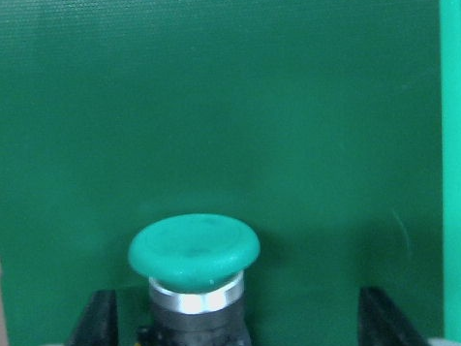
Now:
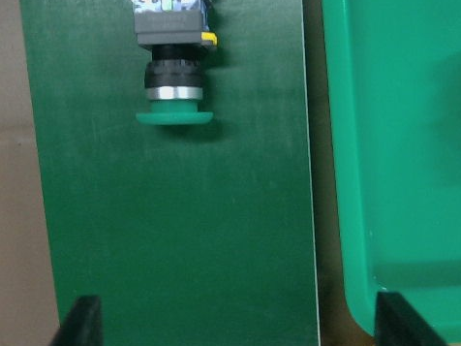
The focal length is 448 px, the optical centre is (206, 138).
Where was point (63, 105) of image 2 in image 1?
[28, 111]
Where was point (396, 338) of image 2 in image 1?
on the gripper
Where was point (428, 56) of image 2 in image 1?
out of view
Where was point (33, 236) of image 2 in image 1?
out of view
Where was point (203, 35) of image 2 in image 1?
moved
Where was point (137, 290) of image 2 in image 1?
out of view
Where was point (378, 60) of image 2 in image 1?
out of view
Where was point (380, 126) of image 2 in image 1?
out of view
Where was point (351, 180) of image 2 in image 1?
out of view
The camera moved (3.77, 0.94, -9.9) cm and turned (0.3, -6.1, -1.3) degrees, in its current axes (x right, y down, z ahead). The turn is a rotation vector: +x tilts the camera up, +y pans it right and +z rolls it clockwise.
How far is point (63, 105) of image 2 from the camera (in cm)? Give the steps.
Match in image 1: (28, 111)
Lens distortion: small
Corrected for the turn = (28, 111) rotated by (-0.3, 6.1, 1.3) degrees = (82, 111)
Parallax in x = 82 - 63 = 19 px
Pixels from centre = 82 - 206 = -124 px
Depth = (focal length × move right - pixels from centre × move ahead) / parallax = (448 × 3.77 - (-124) × (-9.9)) / 19 = (1688.96 - 1227.6) / 19 = 461.36 / 19 = 24.3 cm
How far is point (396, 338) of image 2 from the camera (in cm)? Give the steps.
Match in image 1: it moves with the camera, so can't triangulate
Depth by eye ≈ 12.9 cm
